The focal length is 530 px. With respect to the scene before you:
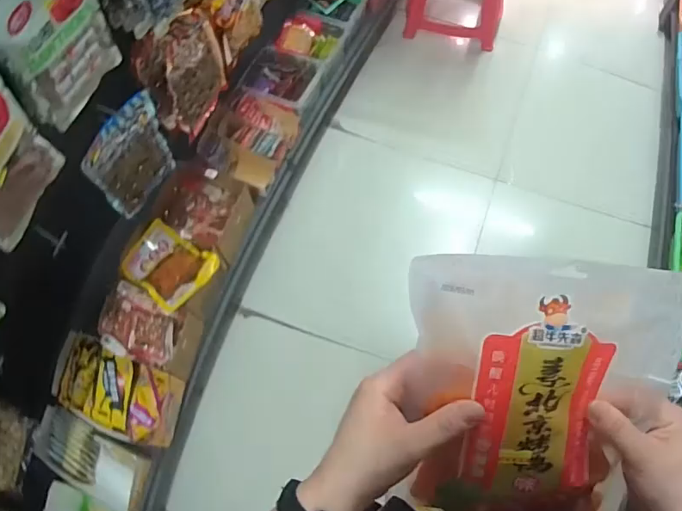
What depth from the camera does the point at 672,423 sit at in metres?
0.291

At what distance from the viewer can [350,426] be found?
32.4 centimetres

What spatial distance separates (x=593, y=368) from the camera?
0.299 metres

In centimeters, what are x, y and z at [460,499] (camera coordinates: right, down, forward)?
(7.2, 17.3, 33.8)

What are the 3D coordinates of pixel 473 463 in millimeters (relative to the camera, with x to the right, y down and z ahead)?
(78, 138, 322)

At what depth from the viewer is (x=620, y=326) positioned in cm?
29.0

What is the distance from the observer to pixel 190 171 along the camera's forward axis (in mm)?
1255

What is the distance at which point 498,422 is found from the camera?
30.4 centimetres

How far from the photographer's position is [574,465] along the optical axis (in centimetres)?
31.3

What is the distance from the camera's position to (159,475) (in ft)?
3.620

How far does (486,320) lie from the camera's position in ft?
0.977
